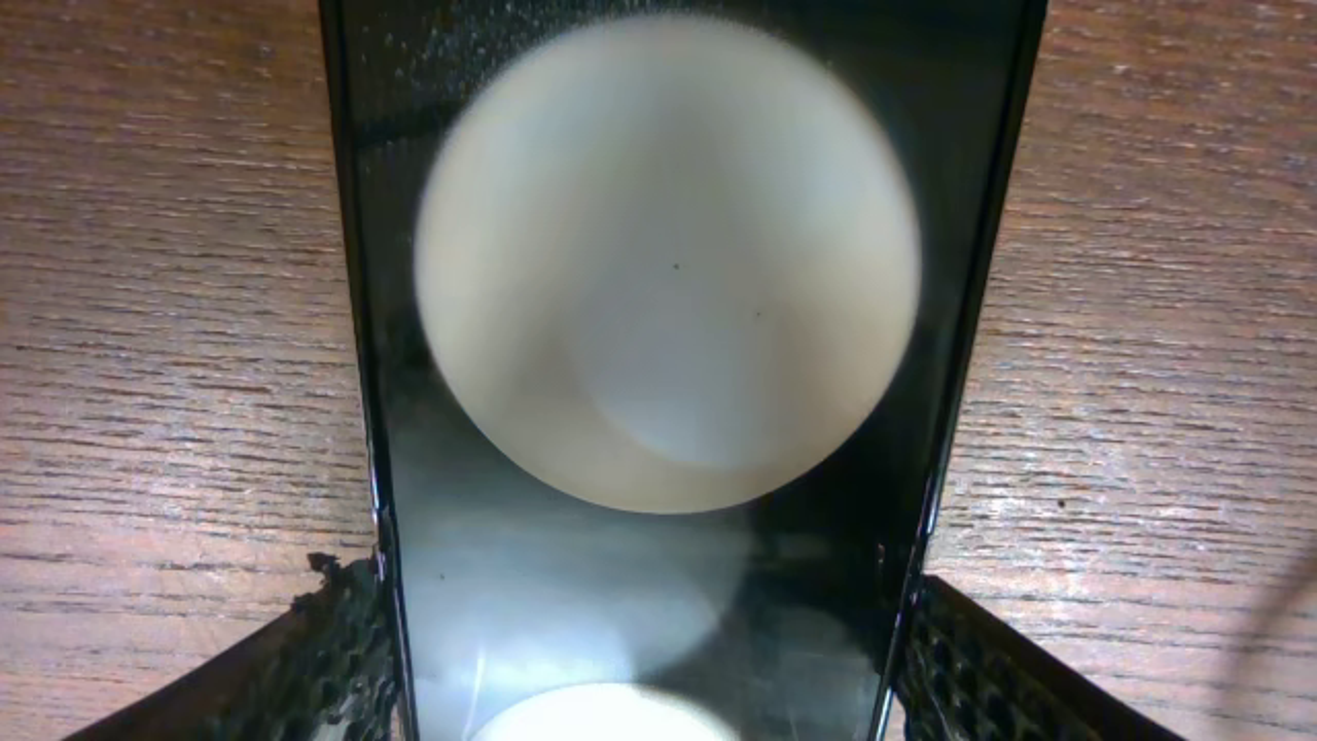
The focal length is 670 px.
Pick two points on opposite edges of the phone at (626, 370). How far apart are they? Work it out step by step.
Real size ≈ 8.1 cm
Opposite edges: (361, 370), (966, 370)
Size in pixels = 966 - 361 = 605 px
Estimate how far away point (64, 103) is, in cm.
8.0
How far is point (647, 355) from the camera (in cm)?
8.1
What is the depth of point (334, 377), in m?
0.096
